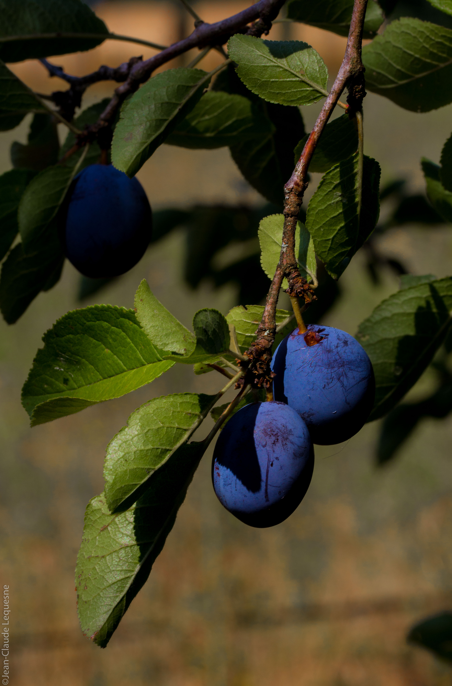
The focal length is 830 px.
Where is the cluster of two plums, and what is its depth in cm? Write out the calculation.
Pixel: (292, 424)
Edges: (233, 513), (351, 336)
Size in pixels = sqrt((351 - 233)^2 + (513 - 336)^2) = 213 px
Actual size: about 6.8 cm
Distance from the camera = focal length * actual size / size in pixels = 830 * 6.8 / 213 = 26.5 cm
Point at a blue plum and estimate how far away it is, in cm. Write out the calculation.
Pixel: (262, 464)
Edges: (253, 525), (272, 402)
Size in pixels = sqrt((272 - 253)^2 + (525 - 402)^2) = 124 px
Actual size: about 3.9 cm
Distance from the camera = focal length * actual size / size in pixels = 830 * 3.9 / 124 = 26.1 cm
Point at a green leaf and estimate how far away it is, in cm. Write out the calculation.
Pixel: (128, 545)
Edges: (82, 631), (191, 443)
Size in pixels = sqrt((191 - 82)^2 + (631 - 443)^2) = 217 px
Actual size: about 7.1 cm
Distance from the camera = focal length * actual size / size in pixels = 830 * 7.1 / 217 = 27.2 cm
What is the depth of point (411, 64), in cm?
32.9
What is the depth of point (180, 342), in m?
0.248
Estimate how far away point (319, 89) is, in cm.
28.8
